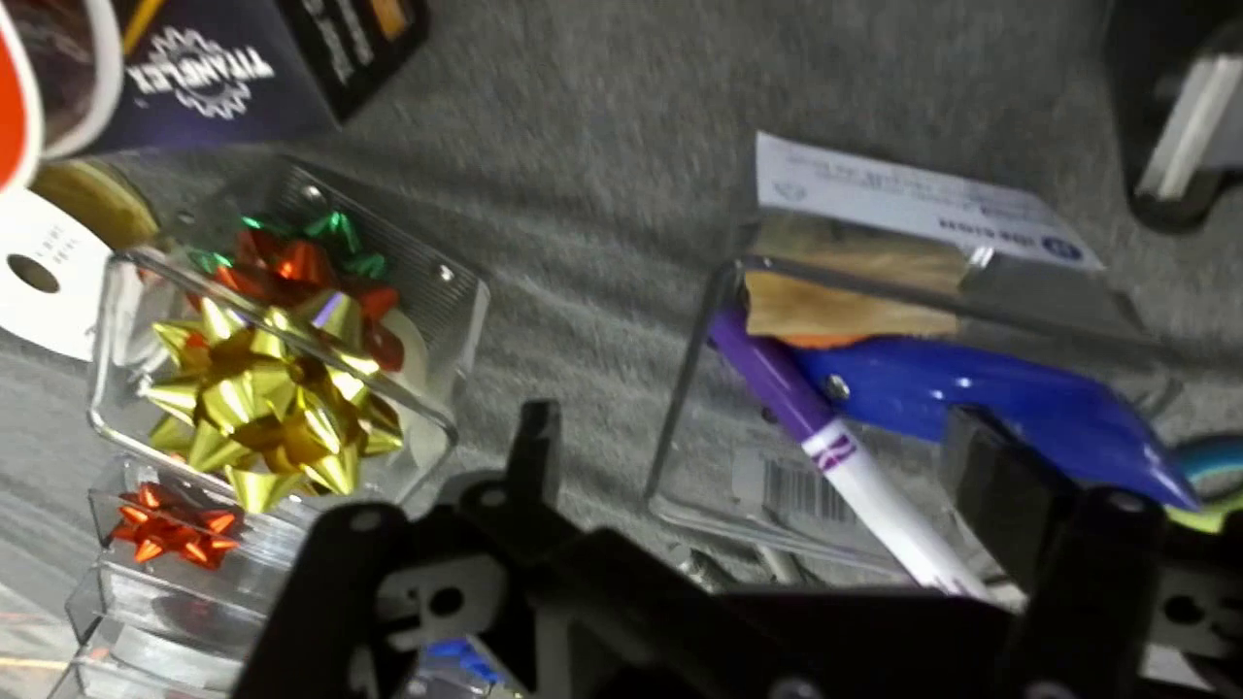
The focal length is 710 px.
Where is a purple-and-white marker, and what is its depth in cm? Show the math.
Location: (757, 355)
Endpoints: (827, 479), (864, 448)
Size in the image = sqrt((864 - 827)**2 + (479 - 448)**2) = 48 px
Actual size ~ 1.4 cm
Distance from the camera = focal length * actual size / size in the image = 710 * 1.4 / 48 = 20.7 cm
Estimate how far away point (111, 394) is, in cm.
23.7
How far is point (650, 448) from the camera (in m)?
0.326
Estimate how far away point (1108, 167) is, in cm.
20.3
